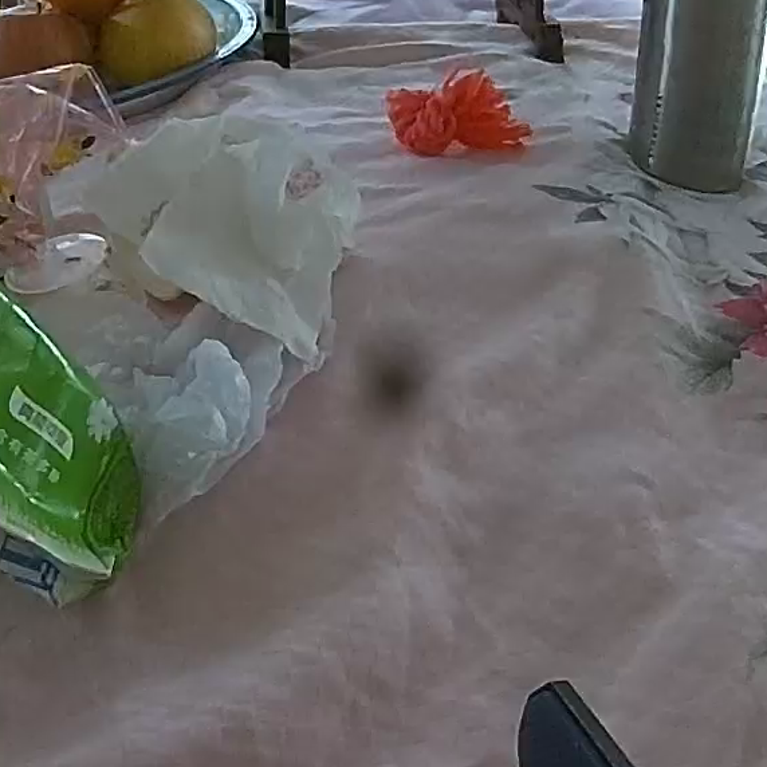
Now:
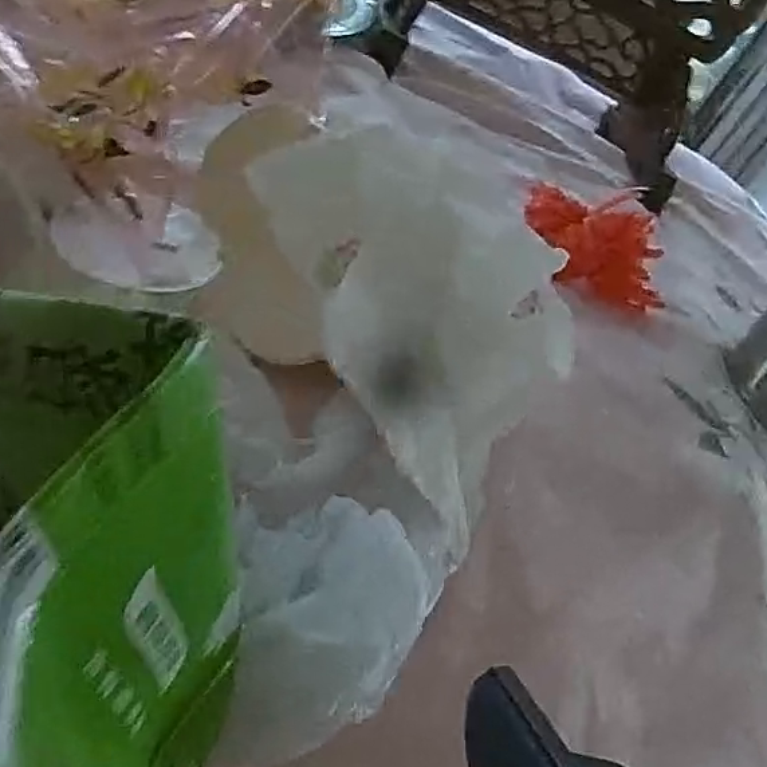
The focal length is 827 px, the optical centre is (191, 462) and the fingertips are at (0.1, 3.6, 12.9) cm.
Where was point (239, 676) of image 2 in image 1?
[138, 458]
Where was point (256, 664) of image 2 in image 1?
[148, 449]
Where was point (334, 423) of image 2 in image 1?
[194, 313]
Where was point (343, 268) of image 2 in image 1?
[153, 222]
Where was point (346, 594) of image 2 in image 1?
[190, 390]
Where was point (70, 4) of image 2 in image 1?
out of view
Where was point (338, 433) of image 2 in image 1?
[193, 316]
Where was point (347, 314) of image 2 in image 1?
[161, 246]
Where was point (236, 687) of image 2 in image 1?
[139, 464]
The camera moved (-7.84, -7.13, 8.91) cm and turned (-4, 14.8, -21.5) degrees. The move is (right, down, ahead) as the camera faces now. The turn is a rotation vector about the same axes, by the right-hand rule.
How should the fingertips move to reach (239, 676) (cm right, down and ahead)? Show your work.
Same point in image 1: (138, 458)
Lens distortion: small
Without the rotation = (138, 458) rotated by (4, -14.8, 21.5) degrees = (-64, 338)
Shift in y = 338 − 676 = -338 px
Pixels from centre = 338 − 462 = -124 px
Depth = (focal length × move down − pixels from centre × move ahead) ÷ shift = (827 × (-7.13) − (-124) × 8.91) ÷ (-338) = (-5896.51 − (-1104.84)) ÷ (-338) = -4791.67 ÷ (-338) = 14.2 cm
Right of the camera = (x − centre x) × depth ÷ focal length = (239 − 191) × 14.2 ÷ 827 = 0.8 cm
Down from the camera = (y − centre y) × depth ÷ focal length = (676 − 462) × 14.2 ÷ 827 = 3.7 cm
Offset = (right, down, depth) − fingertips = (0.8, 3.7, 14.2) − (0.1, 3.6, 12.9) = (0.7, 0.1, 1.3) cm
Would closing now pinch that exact spot? maybe
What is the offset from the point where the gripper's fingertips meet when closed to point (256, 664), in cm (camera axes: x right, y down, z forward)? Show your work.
Same point in image 1: (148, 449)
Lens distortion: small
Without the rotation = (148, 449) rotated by (4, -14.8, 21.5) degrees = (-50, 333)
Shift in y = 333 − 664 = -331 px
Pixels from centre = 333 − 462 = -129 px
Depth = (focal length × move down − pixels from centre × move ahead) ÷ shift = (827 × (-7.13) − (-129) × 8.91) ÷ (-331) = (-5896.51 − (-1149.39)) ÷ (-331) = -4747.12 ÷ (-331) = 14.3 cm
Right of the camera = (x − centre x) × depth ÷ focal length = (256 − 191) × 14.3 ÷ 827 = 1.1 cm
Down from the camera = (y − centre y) × depth ÷ focal length = (664 − 462) × 14.3 ÷ 827 = 3.5 cm
Offset = (right, down, depth) − fingertips = (1.1, 3.5, 14.3) − (0.1, 3.6, 12.9) = (1.0, -0.1, 1.4) cm
Would closing now pinch that exact spot? maybe
